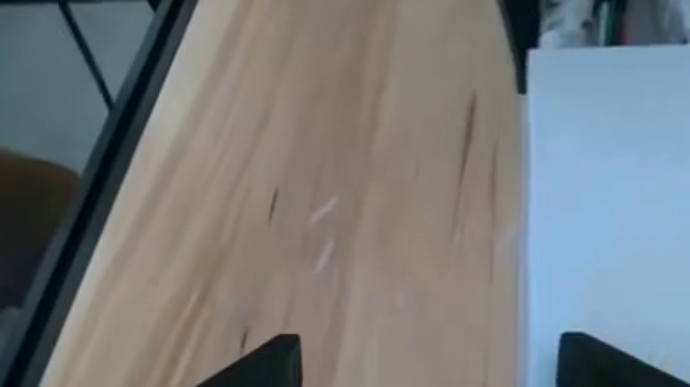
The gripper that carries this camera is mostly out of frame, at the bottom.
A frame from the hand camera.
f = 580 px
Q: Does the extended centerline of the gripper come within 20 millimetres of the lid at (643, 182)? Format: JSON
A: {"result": false}
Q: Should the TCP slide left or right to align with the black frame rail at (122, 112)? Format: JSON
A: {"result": "left"}
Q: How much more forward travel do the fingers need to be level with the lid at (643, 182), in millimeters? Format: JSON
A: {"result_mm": 27}
